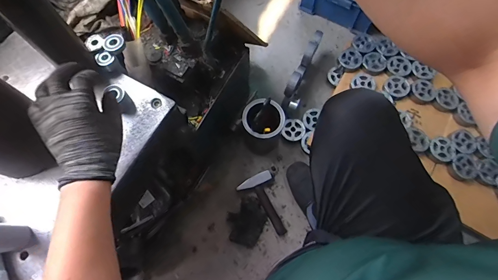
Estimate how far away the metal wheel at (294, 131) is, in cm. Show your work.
Opposite edges: (281, 130), (305, 130)
Physical size ≈ 8.1 cm
Size in pixels = 305 - 281 = 24 px
Focal length ≈ 300 px
Distance from the camera = focal length * physical size / size in pixels = 300 * 8.1 / 24 = 101.2 cm
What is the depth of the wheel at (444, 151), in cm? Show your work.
Opposite edges: (429, 150), (456, 150)
Physical size ≈ 8.0 cm
Size in pixels = 456 - 429 = 27 px
Distance from the camera = focal length * physical size / size in pixels = 300 * 8.0 / 27 = 88.9 cm
